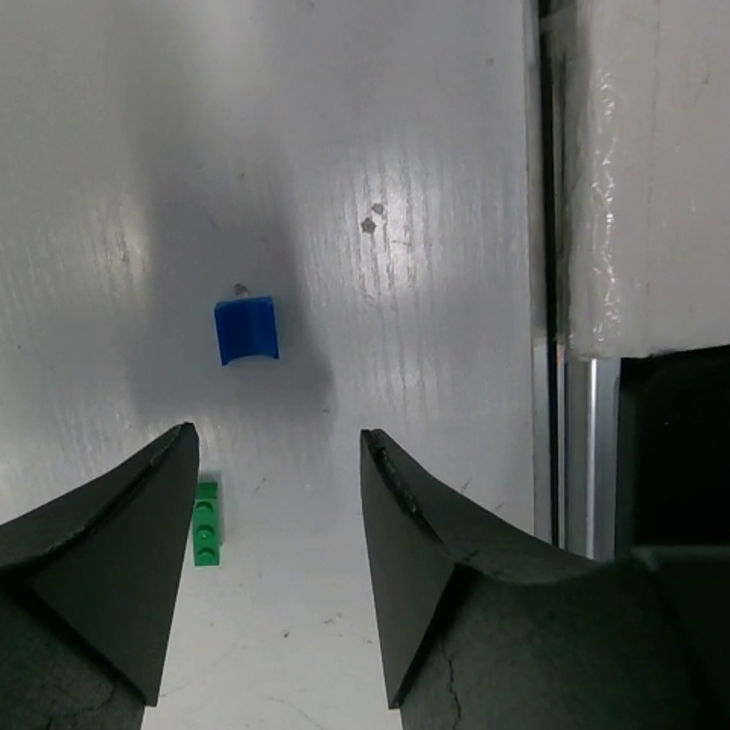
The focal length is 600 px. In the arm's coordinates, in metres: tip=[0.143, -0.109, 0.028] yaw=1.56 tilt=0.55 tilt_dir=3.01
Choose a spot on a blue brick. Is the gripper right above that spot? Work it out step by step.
Blue brick: at (245, 329)
Where the gripper would land: (274, 397)
Gap right in the image ≈ -0.008 m
Gap up in the image ≈ 0.022 m
Image right, in the arm's axes = (cos(yaw), sin(yaw)) = (cos(1.56), sin(1.56)) = (0.011, 1.000)
Image up, in the arm's axes = (-sin(yaw), cos(yaw)) = (-1.000, 0.011)
Move = gap right × image right + gap up × image up = -0.008 × (0.011, 1.000) + 0.022 × (-1.000, 0.011) = (-0.022, -0.008) m
New position = tip + move = (0.143, -0.109) + (-0.022, -0.008) = (0.121, -0.117) m
Distance to move = √((-0.022)² + (-0.008)²) = 0.023 m
Lined up (within 0.02 m)? 0.023 ≥ 0.02, so no
